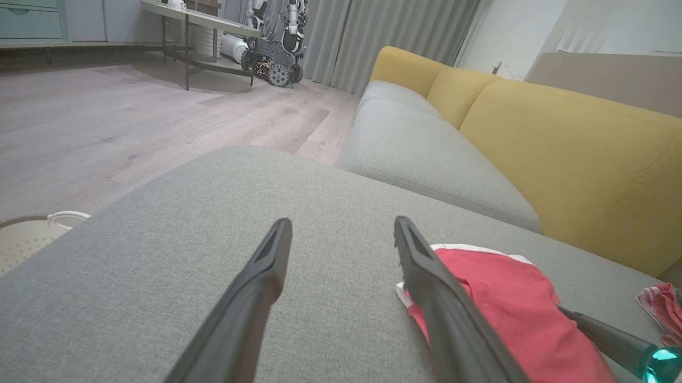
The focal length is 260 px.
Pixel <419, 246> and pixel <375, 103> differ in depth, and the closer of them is pixel <419, 246>.
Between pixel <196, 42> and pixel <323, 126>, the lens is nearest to pixel <323, 126>.
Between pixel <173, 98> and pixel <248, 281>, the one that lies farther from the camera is pixel <173, 98>.
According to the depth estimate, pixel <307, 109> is two hundred nineteen centimetres from the camera.
